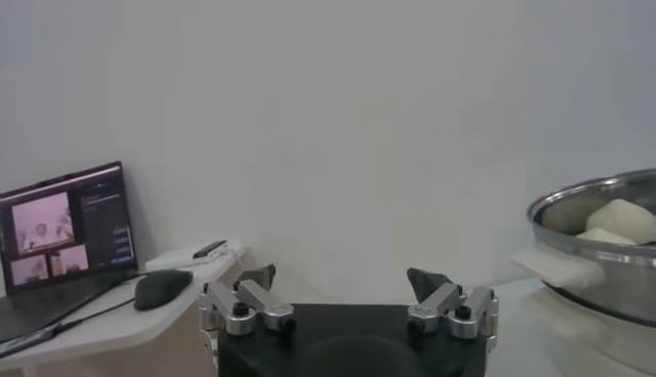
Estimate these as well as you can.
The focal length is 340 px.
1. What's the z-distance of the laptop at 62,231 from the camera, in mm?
791 mm.
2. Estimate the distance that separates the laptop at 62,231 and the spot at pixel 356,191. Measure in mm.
701 mm.
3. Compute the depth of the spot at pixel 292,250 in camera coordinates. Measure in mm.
749 mm.
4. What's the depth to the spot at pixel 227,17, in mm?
701 mm.
